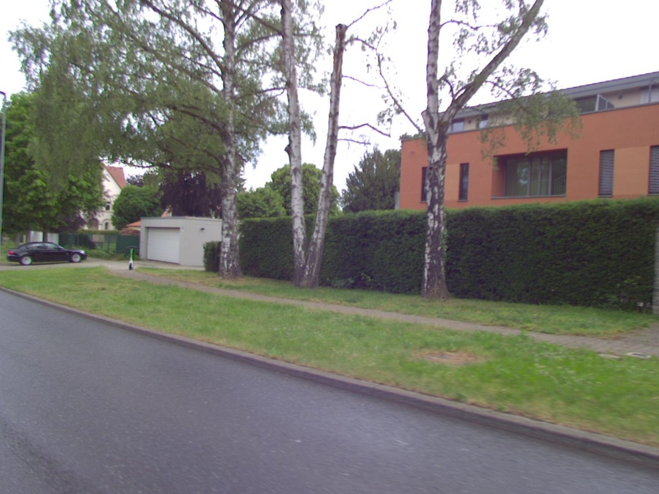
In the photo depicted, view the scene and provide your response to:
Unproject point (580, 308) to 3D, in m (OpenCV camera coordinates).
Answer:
(5.92, 1.41, 11.58)

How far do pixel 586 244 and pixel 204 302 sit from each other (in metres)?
9.32

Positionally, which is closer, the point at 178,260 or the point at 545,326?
the point at 545,326

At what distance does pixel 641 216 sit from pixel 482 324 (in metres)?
5.03

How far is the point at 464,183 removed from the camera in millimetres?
29338

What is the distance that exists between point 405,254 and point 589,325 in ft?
24.5

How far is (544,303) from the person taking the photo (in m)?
12.7

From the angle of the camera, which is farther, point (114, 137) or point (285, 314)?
point (114, 137)

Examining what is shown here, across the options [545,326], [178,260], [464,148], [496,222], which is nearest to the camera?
[545,326]

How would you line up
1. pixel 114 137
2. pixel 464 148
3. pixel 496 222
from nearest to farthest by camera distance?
pixel 496 222 → pixel 114 137 → pixel 464 148

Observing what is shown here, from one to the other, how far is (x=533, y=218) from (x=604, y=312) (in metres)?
3.17

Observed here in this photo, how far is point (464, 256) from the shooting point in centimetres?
1421

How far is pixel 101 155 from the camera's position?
67.3ft

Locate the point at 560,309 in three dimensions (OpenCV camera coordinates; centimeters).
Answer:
(524, 138, 1114)

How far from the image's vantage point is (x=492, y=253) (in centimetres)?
1364

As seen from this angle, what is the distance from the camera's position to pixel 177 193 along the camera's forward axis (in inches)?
2413

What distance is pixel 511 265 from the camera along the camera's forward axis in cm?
1323

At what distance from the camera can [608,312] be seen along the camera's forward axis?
1050 cm

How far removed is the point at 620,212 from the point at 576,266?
1635 millimetres

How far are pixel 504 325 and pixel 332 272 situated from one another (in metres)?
9.97

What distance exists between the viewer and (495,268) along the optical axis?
1354 cm

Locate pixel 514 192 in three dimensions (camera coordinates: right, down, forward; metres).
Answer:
(11.14, -3.23, 29.53)

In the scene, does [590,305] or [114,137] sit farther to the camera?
[114,137]
